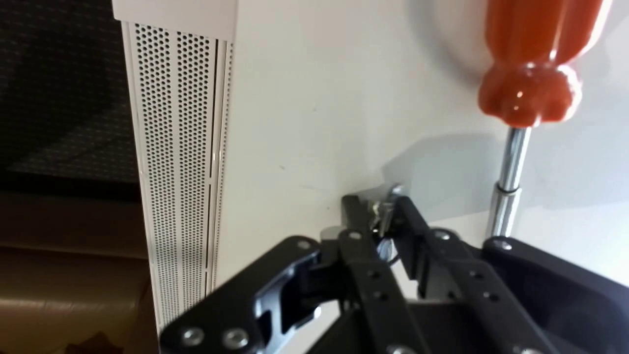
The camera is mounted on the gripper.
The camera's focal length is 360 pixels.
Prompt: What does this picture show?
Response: It shows a black robotic gripper over a white surface, near a screwdriver-like tool with a red-orange handle.

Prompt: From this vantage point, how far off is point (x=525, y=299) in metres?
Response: 0.112 m

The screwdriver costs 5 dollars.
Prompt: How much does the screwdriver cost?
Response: 5 dollars

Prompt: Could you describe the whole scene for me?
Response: A black gripper with visible screws reaches in from the bottom over a pale, smooth surface. A tool with a glossy red-orange handle and a metal shaft is at the upper right. On the left there is a light strip full of small holes, with a dark area and something brown beyond it.

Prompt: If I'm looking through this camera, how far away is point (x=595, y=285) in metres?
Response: 0.099 m

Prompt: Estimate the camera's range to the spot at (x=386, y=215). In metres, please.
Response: 0.169 m

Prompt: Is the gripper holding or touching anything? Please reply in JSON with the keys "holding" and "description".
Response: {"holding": "unclear", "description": "A small shiny metallic piece is visible between the black gripper's fingertips, but it is hard to tell whether it is a held object or part of the gripper."}

